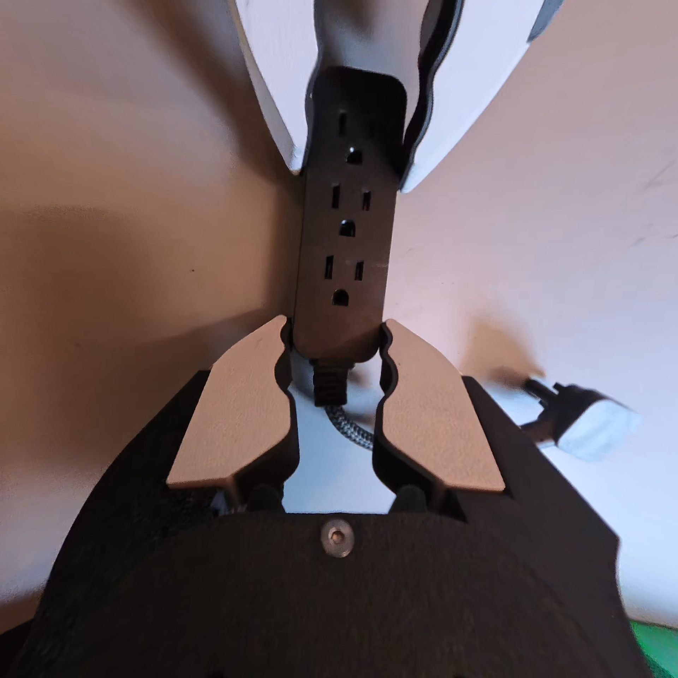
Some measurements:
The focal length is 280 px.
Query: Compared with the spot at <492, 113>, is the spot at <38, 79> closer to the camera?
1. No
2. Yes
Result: 2.
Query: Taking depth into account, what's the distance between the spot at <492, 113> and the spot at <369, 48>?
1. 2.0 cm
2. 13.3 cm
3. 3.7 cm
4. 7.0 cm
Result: 4.
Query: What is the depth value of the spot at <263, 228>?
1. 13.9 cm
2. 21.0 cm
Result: 1.
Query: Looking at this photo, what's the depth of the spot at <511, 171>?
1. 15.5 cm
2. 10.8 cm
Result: 1.
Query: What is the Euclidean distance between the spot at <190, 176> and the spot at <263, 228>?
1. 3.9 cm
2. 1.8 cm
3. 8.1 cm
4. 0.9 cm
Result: 1.
